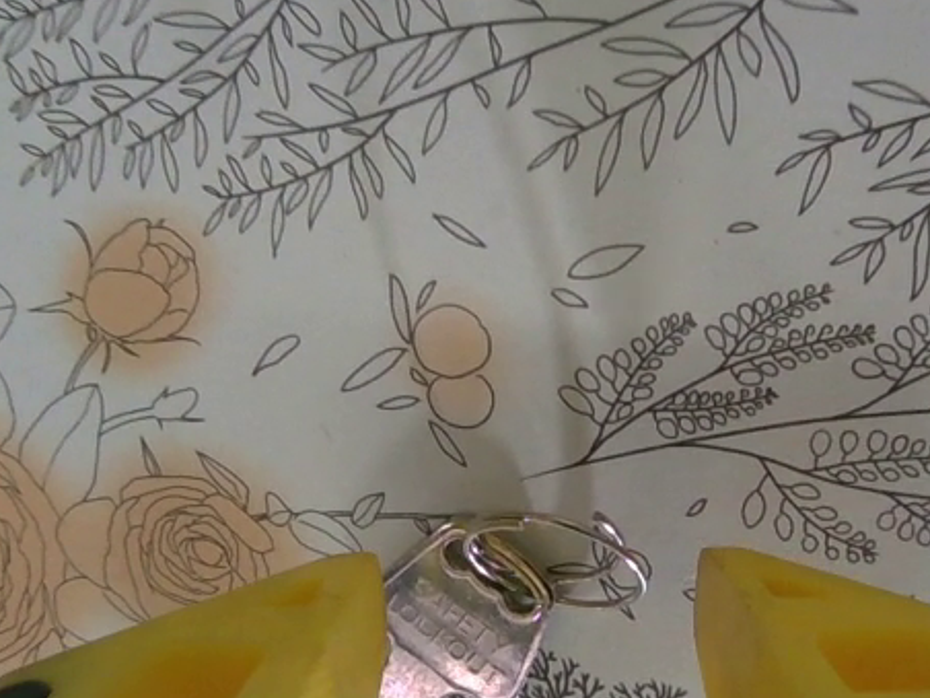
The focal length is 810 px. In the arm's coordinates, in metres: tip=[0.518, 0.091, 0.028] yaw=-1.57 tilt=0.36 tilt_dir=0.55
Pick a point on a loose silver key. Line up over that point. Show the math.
Loose silver key: at (466, 641)
Where the gripper would land: (556, 545)
Error right in the picture ≈ -0.012 m
Error up in the picture ≈ -0.015 m
Picture right, in the arm's axes = (cos(yaw), sin(yaw)) = (cos(-1.57), sin(-1.57)) = (0.001, -1.000)
Picture up, in the arm's axes = (-sin(yaw), cos(yaw)) = (1.000, 0.001)
Move = error right · picture right + error up · picture up = -0.012 · (0.001, -1.000) + (-0.015) · (1.000, 0.001) = (-0.015, 0.012) m
Goal = tip + move = (0.518, 0.091) + (-0.015, 0.012) = (0.503, 0.103) m
Length of the move = √((-0.015)² + 0.012²) = 0.019 m
Already lined up (within 0.02 m)? 0.019 < 0.02, so yes
